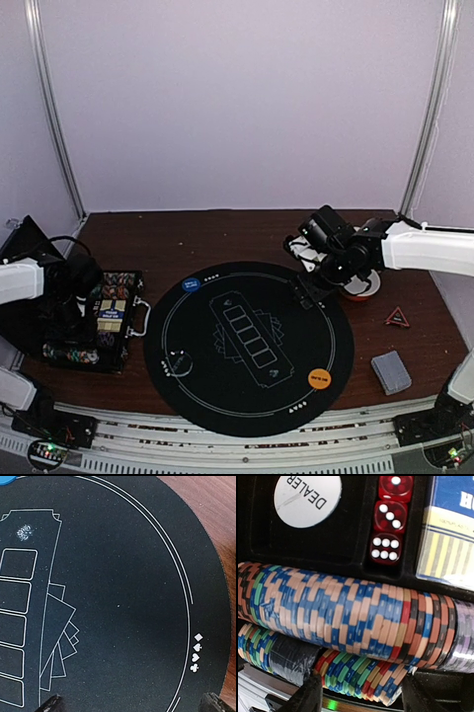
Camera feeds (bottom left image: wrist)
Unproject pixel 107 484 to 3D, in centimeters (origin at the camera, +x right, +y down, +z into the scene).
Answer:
(-1.3, -12.7, 20.8)

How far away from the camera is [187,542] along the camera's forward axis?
0.656 ft

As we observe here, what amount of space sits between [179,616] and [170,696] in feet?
0.278

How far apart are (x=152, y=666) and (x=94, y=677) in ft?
0.191

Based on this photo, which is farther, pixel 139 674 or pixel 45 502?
pixel 45 502

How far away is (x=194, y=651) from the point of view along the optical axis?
18.7 cm

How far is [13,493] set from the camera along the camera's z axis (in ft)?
0.684

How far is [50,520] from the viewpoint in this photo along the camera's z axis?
0.667 feet

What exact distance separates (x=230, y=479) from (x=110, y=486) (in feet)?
0.557

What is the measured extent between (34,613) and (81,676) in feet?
0.263

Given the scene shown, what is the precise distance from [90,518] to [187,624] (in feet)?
0.495

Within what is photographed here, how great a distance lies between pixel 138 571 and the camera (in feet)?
0.644

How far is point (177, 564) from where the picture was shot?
197 mm

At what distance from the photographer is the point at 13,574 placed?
196 mm

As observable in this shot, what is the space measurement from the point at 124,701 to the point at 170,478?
0.862 feet

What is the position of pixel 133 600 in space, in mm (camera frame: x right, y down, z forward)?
(15, 6, 193)

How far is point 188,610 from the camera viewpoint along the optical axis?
0.629ft

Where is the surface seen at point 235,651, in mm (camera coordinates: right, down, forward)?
(131, 65, 188)

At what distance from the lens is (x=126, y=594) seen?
0.194 m

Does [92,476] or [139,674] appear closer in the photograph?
[139,674]

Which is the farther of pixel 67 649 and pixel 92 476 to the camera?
pixel 92 476
